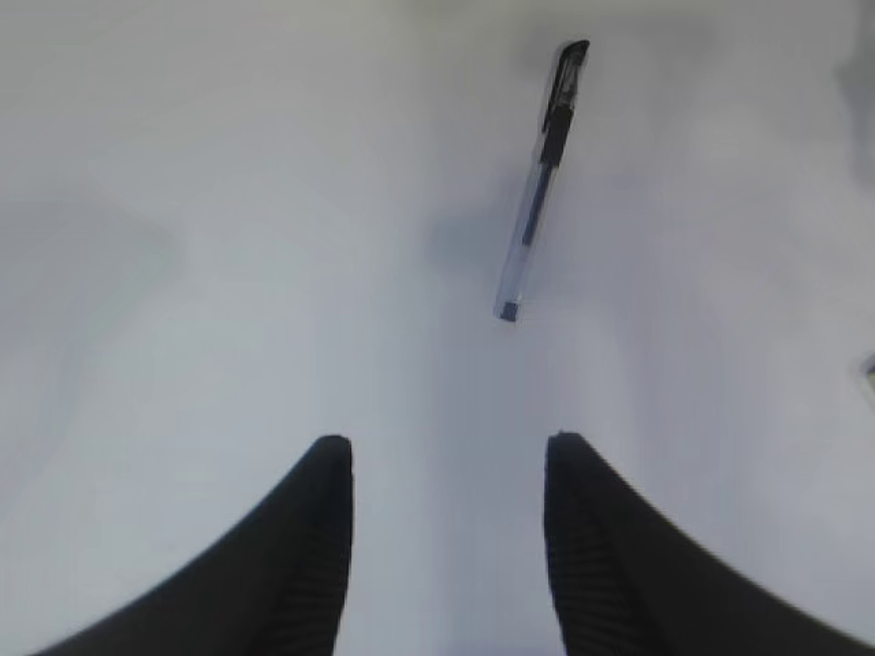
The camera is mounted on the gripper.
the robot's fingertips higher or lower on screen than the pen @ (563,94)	Lower.
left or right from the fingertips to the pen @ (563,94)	Right.
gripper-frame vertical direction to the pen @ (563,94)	Up.
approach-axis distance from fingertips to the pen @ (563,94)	25.8 cm.
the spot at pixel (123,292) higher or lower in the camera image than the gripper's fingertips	Higher.
